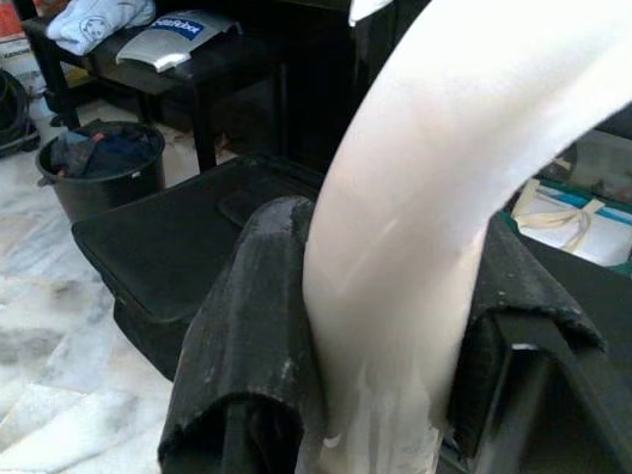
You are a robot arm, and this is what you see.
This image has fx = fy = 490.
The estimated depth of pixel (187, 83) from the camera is 101.5 centimetres.
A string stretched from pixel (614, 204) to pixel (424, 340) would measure 114.2 centimetres.
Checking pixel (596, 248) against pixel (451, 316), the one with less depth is pixel (451, 316).
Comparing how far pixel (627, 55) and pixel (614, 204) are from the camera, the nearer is pixel (627, 55).
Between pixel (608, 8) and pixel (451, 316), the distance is 4.4 centimetres.
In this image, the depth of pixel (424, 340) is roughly 6.1 centimetres.
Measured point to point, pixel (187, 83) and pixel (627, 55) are 104.7 centimetres apart.
